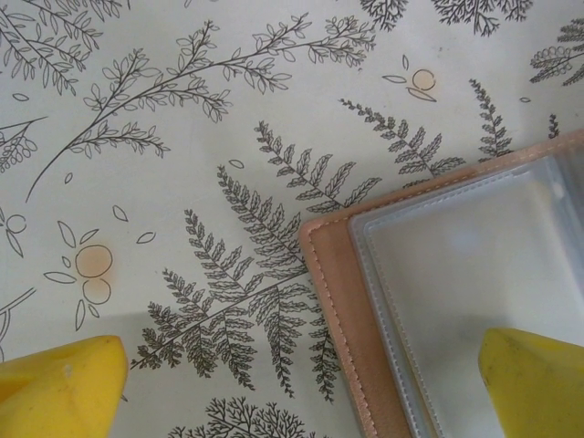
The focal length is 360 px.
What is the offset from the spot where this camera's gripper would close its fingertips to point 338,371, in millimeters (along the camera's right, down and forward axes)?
(12, 15, 20)

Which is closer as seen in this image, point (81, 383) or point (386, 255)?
point (81, 383)

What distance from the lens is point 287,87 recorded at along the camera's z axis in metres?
0.119

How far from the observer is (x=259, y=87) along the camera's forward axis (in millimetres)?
120

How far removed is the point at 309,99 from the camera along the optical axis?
119 mm

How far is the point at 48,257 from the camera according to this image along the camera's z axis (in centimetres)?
11.9

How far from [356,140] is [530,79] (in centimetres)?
6.1

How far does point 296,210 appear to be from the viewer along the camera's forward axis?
117mm

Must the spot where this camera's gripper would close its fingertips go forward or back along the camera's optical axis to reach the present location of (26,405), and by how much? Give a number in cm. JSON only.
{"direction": "back", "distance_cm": 3.1}

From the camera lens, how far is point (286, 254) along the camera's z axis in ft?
0.382

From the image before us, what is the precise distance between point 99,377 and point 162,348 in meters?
0.033

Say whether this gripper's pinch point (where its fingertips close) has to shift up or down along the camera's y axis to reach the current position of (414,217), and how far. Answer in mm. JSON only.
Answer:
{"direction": "up", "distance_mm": 35}

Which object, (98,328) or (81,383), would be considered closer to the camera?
(81,383)

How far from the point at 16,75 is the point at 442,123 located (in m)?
0.147

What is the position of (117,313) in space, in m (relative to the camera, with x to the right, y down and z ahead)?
(-0.059, 0.031, 0.118)

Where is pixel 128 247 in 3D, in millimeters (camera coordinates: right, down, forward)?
(-56, 9, 119)

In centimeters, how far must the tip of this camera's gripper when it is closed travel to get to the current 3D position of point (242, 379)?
3.3

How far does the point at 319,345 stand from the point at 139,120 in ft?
0.316

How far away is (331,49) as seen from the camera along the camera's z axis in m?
0.119

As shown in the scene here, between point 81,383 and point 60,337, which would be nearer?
point 81,383

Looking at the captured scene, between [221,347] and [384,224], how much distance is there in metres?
0.066

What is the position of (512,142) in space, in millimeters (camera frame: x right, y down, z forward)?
(71, -25, 116)

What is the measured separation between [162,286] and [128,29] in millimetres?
90

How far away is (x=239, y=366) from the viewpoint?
115 mm

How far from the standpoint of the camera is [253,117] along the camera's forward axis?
0.119 m
